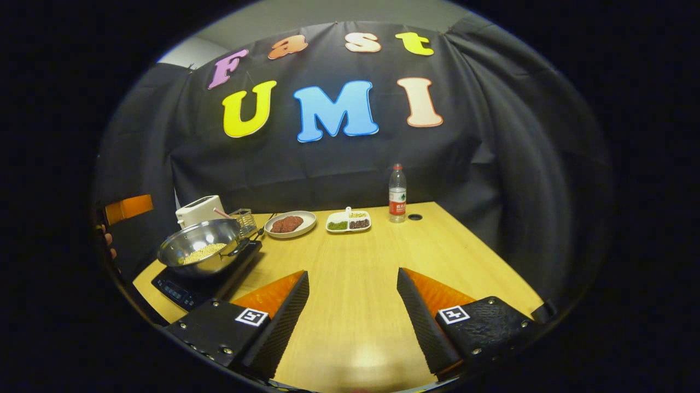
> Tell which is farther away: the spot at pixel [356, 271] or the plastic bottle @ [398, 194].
plastic bottle @ [398, 194]
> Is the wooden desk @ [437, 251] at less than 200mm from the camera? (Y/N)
N
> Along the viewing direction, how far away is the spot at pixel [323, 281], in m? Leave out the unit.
0.357
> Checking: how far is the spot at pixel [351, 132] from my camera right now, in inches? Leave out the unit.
26.5
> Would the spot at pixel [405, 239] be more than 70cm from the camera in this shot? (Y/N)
N
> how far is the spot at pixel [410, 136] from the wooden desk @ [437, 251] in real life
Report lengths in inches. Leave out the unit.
20.8
